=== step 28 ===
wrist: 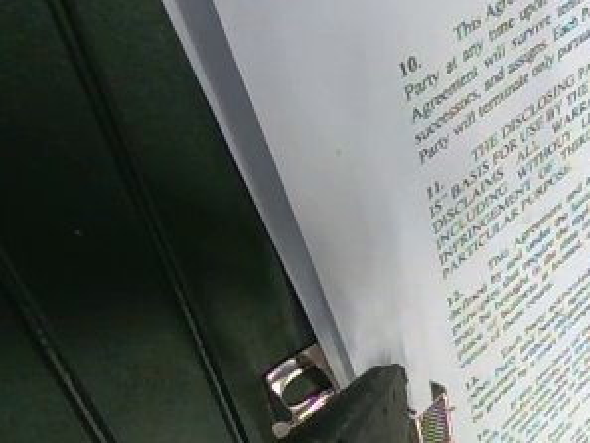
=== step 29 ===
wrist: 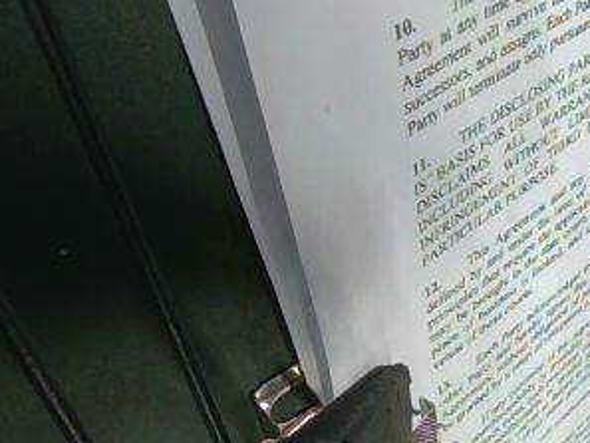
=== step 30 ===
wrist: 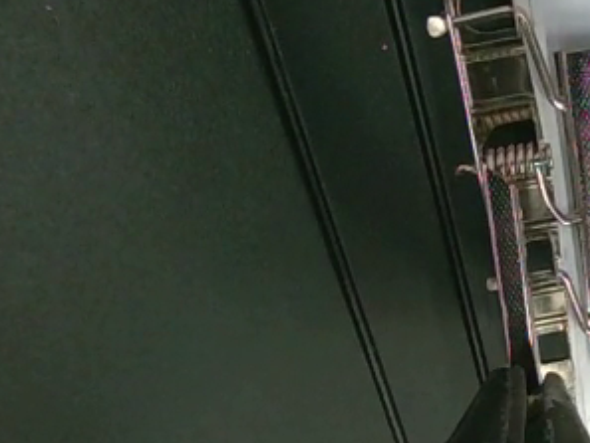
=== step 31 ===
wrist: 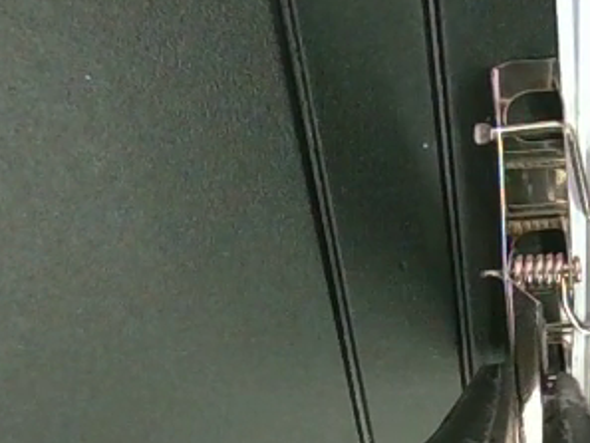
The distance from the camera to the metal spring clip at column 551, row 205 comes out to 13.5 cm.
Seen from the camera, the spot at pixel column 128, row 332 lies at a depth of 15.4 cm.
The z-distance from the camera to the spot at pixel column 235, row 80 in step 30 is 14.1 cm.
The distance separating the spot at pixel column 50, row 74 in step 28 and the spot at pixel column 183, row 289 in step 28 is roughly 3.9 cm.
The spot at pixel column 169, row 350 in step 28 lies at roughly 14.4 cm from the camera.
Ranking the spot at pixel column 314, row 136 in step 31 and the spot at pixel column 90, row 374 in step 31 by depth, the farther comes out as the spot at pixel column 90, row 374 in step 31.
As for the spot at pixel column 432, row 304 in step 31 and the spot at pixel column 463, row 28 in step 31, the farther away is the spot at pixel column 432, row 304 in step 31.
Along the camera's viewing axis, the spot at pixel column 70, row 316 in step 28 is 13.1 cm out.
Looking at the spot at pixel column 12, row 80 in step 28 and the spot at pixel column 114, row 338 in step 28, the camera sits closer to the spot at pixel column 12, row 80 in step 28.
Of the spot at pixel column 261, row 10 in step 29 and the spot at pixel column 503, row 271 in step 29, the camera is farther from the spot at pixel column 503, row 271 in step 29.
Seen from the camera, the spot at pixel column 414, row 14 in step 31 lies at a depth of 12.4 cm.
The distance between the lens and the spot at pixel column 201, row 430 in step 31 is 16.4 cm.
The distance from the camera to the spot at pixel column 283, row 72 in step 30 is 14.1 cm.
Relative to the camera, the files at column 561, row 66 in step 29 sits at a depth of 16.9 cm.
